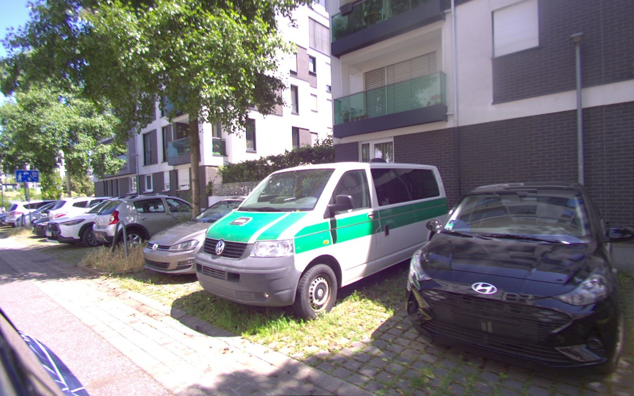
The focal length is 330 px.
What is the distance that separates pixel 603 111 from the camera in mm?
7326

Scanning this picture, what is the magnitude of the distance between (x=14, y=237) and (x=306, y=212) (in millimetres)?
17265

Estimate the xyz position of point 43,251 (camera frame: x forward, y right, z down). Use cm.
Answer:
(1037, -846, 166)

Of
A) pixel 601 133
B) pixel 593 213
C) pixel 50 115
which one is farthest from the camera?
pixel 50 115

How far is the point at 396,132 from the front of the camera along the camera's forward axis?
34.6ft

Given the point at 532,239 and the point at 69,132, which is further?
the point at 69,132

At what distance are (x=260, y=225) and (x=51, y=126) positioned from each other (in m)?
15.9

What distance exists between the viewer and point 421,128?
394 inches

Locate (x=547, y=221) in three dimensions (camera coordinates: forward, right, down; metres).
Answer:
(4.02, 2.87, 0.29)

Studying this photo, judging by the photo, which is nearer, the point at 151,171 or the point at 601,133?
the point at 601,133

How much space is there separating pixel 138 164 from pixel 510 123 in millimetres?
23557

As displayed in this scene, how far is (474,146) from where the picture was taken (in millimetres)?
9466

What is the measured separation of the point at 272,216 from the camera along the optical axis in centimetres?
394

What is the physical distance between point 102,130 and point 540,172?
19.4 meters

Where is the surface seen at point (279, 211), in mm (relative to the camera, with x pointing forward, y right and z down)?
(4060, -406, 170)

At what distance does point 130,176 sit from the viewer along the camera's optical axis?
25.1m

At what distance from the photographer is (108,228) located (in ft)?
29.8

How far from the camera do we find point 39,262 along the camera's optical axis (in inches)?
342

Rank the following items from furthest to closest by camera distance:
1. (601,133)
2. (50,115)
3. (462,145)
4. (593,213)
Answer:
1. (50,115)
2. (462,145)
3. (601,133)
4. (593,213)

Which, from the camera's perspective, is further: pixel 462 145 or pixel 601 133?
pixel 462 145

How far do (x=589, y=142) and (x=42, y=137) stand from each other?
19.6 m

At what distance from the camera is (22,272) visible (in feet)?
23.9

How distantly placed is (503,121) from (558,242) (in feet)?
23.2
